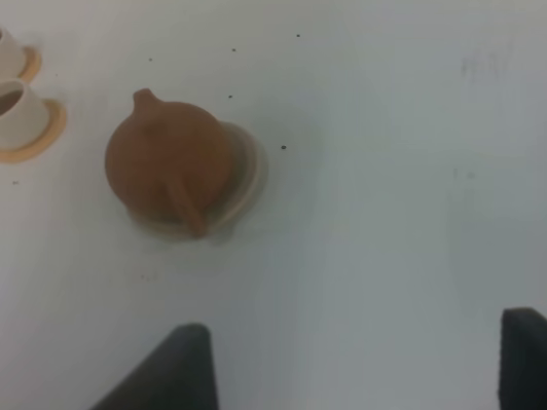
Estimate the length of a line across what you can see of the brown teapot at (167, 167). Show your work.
Actual span: about 8.9 cm
Edge pixels: (145, 217), (196, 106)
Apparent span = sqrt((196 - 145)^2 + (217 - 106)^2) = 122 px
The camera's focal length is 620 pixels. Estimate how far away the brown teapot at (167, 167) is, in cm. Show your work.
Depth = focal length * actual span / apparent span = 620 * 8.9 / 122 = 45.2 cm
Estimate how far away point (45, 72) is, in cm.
64.8
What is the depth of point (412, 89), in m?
0.492
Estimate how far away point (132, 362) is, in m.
0.405
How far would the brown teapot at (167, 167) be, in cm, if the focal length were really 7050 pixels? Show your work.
Depth = focal length * actual span / apparent span = 7050 * 8.9 / 122 = 514.3 cm
